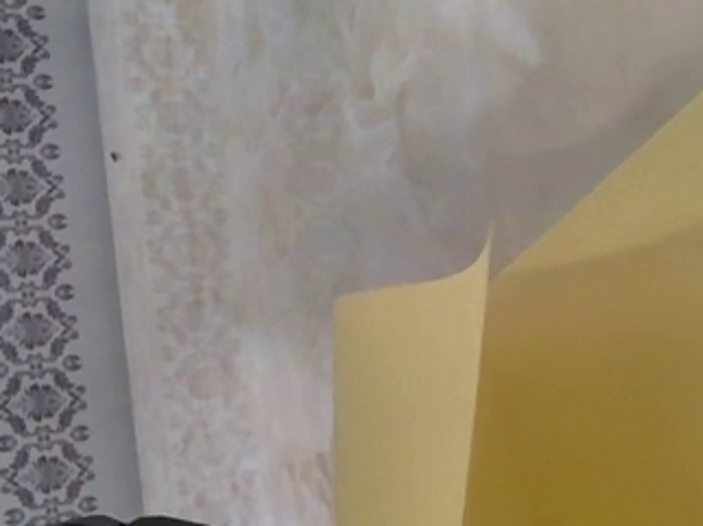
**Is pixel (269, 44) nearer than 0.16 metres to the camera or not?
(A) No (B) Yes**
A

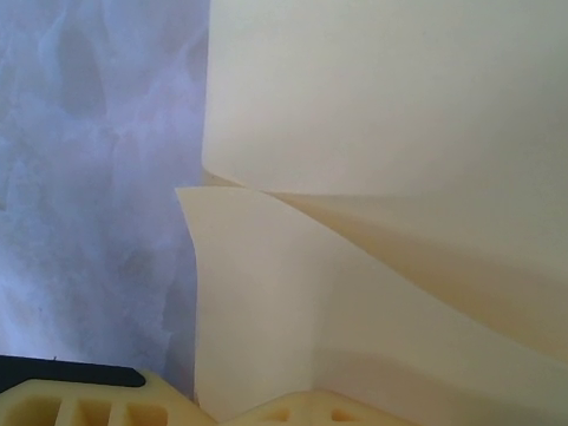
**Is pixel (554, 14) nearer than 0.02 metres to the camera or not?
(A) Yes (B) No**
B

